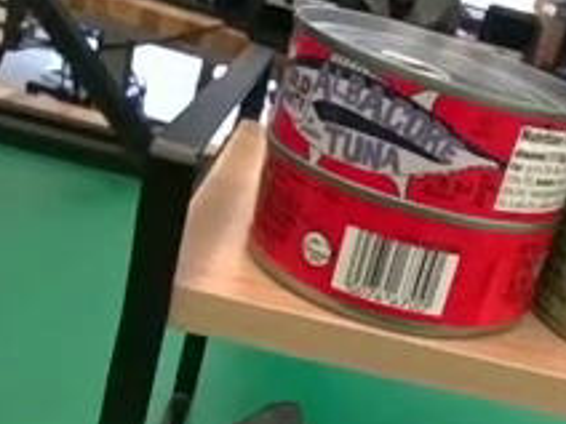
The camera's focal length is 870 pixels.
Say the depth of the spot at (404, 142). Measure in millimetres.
The camera is 199 millimetres from the spot at (404, 142).
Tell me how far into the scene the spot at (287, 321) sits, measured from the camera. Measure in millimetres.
The spot at (287, 321) sits about 211 millimetres away.
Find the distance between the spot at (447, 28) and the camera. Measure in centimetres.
Depth: 56.0 centimetres.
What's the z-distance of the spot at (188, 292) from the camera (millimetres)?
It's 213 millimetres away.
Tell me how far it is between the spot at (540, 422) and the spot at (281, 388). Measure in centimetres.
I get 15.6 centimetres.
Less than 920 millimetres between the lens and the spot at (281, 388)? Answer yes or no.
yes
